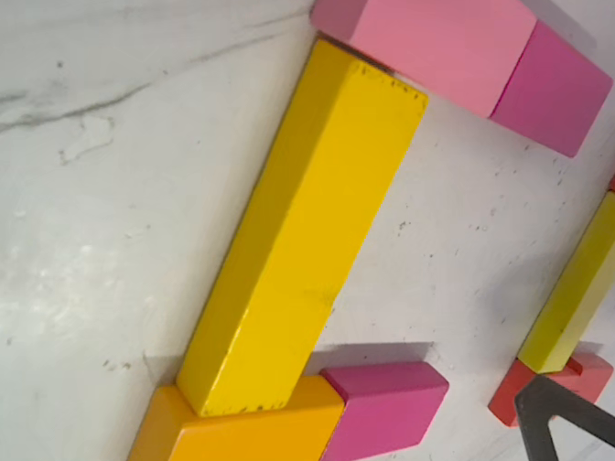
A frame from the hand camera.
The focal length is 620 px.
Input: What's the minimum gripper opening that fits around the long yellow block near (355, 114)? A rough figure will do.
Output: 31 millimetres
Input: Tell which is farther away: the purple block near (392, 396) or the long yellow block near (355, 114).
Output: The purple block
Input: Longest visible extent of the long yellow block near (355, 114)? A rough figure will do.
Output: 90 millimetres
